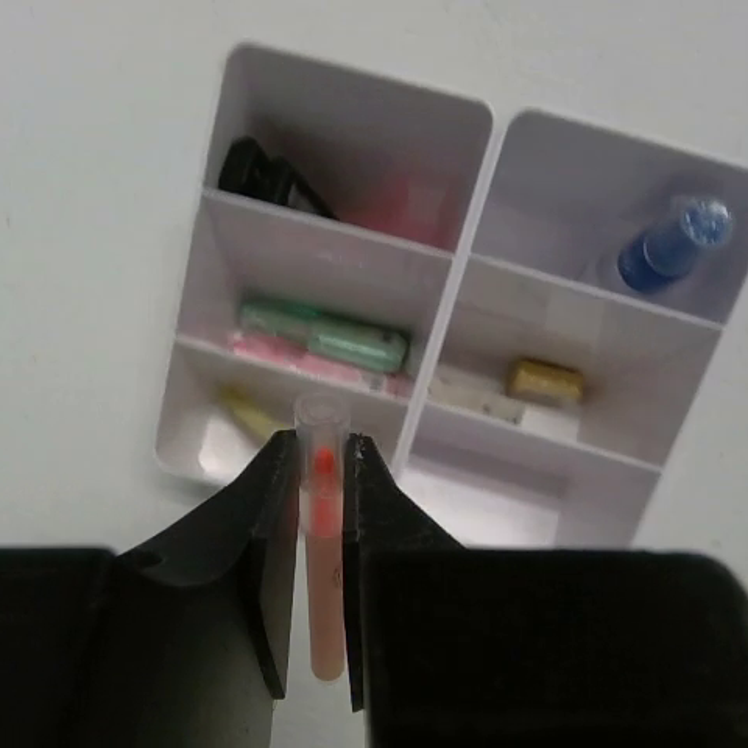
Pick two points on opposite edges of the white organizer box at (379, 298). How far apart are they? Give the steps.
Physical span ≈ 19.2 cm
Endpoints: (190, 254), (703, 373)
Apparent span = √((703 − 190)² + (373 − 254)²) = 527 px
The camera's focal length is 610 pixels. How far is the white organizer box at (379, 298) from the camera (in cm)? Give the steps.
Depth = focal length × physical span ÷ apparent span = 610 × 19.2 ÷ 527 = 22.2 cm
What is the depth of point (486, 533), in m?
0.305
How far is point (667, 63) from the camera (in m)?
0.362
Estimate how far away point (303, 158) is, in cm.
25.0
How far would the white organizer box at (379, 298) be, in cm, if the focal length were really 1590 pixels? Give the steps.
Depth = focal length × physical span ÷ apparent span = 1590 × 19.2 ÷ 527 = 57.9 cm
